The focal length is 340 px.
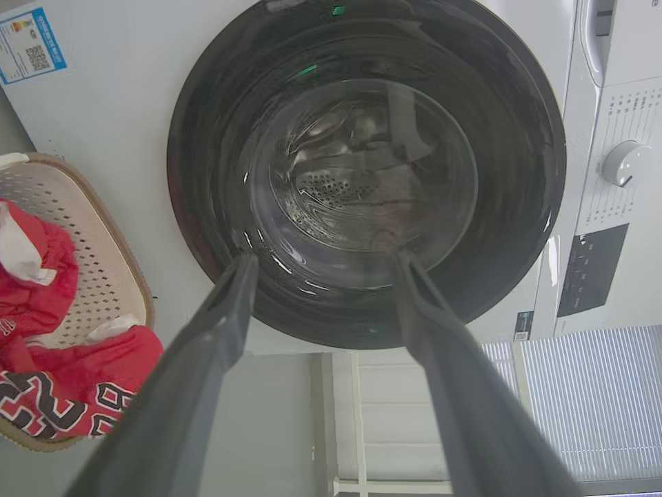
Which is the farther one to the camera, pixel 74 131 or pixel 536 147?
pixel 74 131

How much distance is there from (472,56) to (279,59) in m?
0.203

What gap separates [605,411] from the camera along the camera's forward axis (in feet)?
5.620

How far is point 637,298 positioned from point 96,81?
0.877m

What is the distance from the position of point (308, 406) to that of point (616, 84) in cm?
174.8

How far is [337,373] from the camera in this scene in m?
2.176

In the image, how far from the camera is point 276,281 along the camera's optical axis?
1.725 ft

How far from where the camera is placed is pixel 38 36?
39.5 cm

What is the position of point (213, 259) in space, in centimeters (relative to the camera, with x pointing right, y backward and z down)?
(-17.0, -49.1, 1.6)

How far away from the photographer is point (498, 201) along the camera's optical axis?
0.421 m

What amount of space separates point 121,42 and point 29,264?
0.278 metres

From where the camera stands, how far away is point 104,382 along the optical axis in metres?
0.383

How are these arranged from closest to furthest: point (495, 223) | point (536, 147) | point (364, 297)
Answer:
point (536, 147) < point (495, 223) < point (364, 297)

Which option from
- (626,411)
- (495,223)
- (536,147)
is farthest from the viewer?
(626,411)

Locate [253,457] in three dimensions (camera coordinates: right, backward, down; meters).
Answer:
(-0.258, -1.134, 0.698)

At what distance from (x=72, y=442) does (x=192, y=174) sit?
33.3 centimetres

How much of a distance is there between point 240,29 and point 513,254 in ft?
1.388

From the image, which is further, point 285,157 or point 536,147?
point 285,157

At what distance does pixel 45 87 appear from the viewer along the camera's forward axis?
0.428m

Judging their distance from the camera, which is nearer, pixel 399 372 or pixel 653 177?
pixel 653 177

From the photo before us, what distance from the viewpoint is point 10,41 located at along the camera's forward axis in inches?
15.82

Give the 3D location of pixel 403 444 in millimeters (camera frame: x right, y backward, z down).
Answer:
(418, -1948, 1133)

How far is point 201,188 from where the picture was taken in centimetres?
44.2
